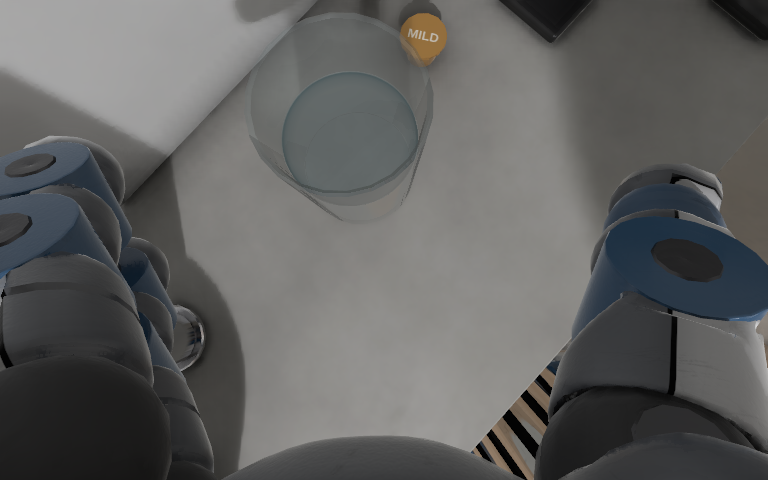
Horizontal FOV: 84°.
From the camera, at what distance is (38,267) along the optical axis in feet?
0.199

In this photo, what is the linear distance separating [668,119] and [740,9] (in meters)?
0.100

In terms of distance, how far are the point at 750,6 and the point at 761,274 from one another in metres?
0.394

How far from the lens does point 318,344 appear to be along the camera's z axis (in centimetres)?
34.1

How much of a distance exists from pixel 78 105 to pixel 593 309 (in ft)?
0.955

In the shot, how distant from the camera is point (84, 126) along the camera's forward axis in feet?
0.867

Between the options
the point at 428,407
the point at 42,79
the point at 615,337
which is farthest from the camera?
the point at 428,407

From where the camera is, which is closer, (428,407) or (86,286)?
(86,286)

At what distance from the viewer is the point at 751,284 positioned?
70mm

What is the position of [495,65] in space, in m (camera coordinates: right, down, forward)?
(0.093, -0.145, 0.355)

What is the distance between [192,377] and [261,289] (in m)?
0.088

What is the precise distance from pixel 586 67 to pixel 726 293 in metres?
0.342

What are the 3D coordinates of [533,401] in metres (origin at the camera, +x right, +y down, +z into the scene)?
(0.299, 0.322, 0.852)

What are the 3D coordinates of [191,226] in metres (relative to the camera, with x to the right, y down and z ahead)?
(-0.158, -0.011, 0.350)

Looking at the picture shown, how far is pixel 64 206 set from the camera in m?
0.072

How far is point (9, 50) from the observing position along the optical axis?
0.652 feet

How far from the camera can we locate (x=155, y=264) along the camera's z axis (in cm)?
11.6

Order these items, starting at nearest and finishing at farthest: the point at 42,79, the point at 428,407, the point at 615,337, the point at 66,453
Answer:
the point at 66,453
the point at 615,337
the point at 42,79
the point at 428,407

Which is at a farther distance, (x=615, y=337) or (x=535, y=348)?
(x=535, y=348)

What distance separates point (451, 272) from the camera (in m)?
0.343

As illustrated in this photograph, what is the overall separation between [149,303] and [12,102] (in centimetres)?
19.6

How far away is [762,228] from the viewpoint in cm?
84.4

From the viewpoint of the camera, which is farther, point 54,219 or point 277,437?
point 277,437
